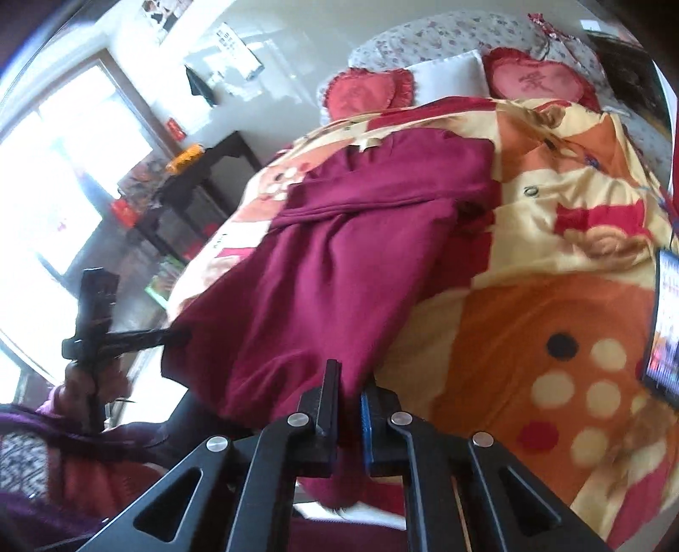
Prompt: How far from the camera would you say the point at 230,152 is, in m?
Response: approximately 1.64 m

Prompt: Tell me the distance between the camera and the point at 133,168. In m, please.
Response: approximately 1.46 m

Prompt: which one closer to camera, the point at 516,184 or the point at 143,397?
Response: the point at 516,184

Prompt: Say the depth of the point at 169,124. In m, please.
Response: approximately 1.68 m

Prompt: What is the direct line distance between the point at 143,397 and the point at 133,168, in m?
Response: approximately 1.85 m

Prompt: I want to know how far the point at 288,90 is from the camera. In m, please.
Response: approximately 1.27 m

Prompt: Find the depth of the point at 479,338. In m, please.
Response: approximately 0.19 m

